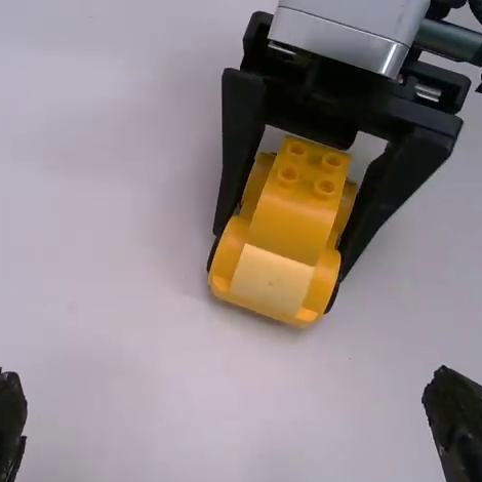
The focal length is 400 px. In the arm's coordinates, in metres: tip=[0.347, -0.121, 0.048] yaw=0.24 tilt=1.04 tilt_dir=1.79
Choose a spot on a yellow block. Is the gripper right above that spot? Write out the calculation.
Yellow block: at (276, 262)
Spot straight below the gripper: (212, 446)
Offset right in the image ≈ 0.027 m
Offset up in the image ≈ 0.067 m
Image right, in the arm's axes = (cos(yaw), sin(yaw)) = (cos(0.24), sin(0.24)) = (0.971, 0.238)
Image up, in the arm's axes = (-sin(yaw), cos(yaw)) = (-0.238, 0.971)
Move = offset right × image right + offset up × image up = 0.027 × (0.971, 0.238) + 0.067 × (-0.238, 0.971) = (0.010, 0.071) m
Target = tip + move = (0.347, -0.121) + (0.010, 0.071) = (0.357, -0.050) m
Length of the move = √(0.010² + 0.071²) = 0.072 m
Lined up (within 0.02 m)? 0.072 ≥ 0.02, so no
